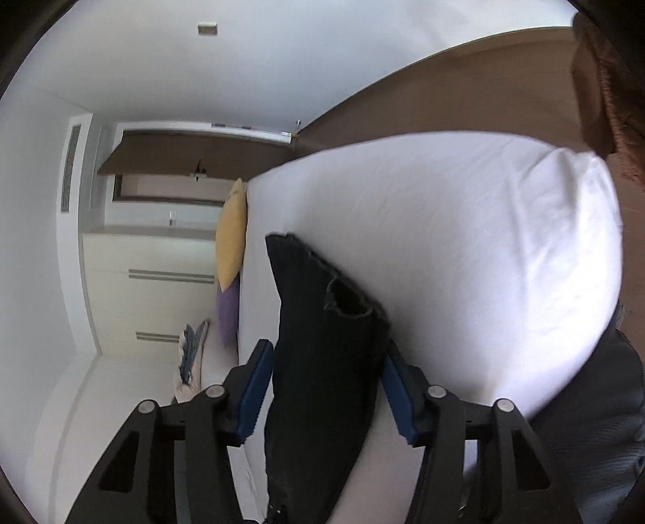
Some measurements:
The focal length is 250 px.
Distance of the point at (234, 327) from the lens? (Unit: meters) 1.27 metres from the camera.
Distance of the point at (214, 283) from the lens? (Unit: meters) 2.51 metres from the camera.
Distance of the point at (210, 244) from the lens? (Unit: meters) 2.38 metres from the camera.
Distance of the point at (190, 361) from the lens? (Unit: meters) 1.26 metres from the camera.
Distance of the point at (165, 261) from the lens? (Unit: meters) 2.23 metres from the camera.
